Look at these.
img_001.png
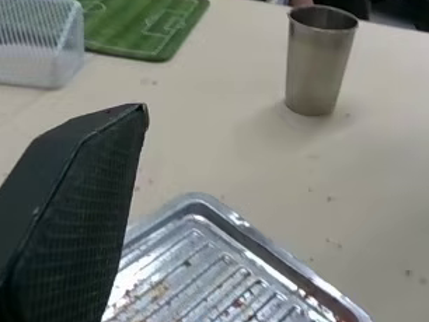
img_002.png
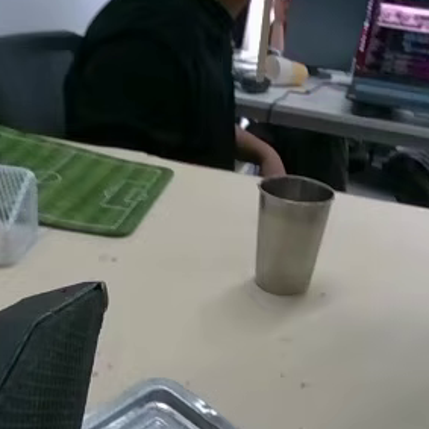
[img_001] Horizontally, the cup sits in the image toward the right.
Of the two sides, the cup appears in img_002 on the right.
